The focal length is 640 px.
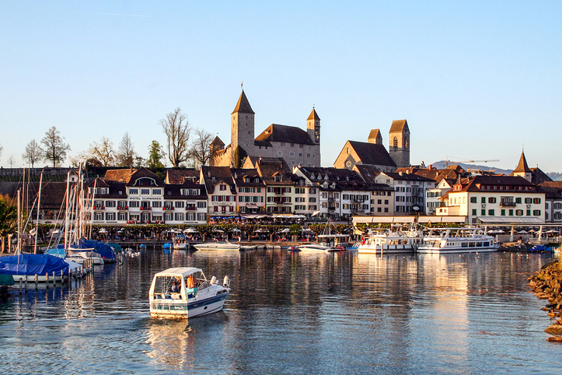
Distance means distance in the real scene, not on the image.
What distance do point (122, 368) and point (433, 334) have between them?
51.7 feet

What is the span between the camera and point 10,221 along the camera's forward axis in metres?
76.5

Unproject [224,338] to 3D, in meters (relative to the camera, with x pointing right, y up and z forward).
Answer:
(-2.82, -7.52, 31.53)

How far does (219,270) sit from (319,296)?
1964 cm

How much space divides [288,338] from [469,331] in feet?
31.8

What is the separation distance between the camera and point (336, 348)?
29741mm

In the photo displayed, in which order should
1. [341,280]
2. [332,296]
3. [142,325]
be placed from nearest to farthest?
[142,325]
[332,296]
[341,280]

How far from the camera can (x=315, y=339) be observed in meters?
31.3

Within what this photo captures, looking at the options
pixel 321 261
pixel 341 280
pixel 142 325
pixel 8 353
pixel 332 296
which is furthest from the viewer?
pixel 321 261

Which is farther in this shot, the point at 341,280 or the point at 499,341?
the point at 341,280

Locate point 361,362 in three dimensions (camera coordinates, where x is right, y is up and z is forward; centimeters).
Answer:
(349, -756, 2742)

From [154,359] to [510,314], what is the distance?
72.0 ft

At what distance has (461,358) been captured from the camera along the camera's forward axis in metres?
28.3

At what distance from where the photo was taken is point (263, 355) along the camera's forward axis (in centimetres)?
2833

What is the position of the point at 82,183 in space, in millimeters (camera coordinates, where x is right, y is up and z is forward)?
(-23176, 401, 73791)

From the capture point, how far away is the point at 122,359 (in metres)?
27.7

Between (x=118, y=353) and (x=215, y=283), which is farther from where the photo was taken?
(x=215, y=283)

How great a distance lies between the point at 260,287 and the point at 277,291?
2596mm

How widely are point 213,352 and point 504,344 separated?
45.7ft

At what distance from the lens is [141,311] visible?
38374 mm

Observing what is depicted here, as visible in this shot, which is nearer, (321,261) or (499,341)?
(499,341)

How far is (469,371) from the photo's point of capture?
86.5 ft

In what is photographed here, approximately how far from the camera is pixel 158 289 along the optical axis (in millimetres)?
46900
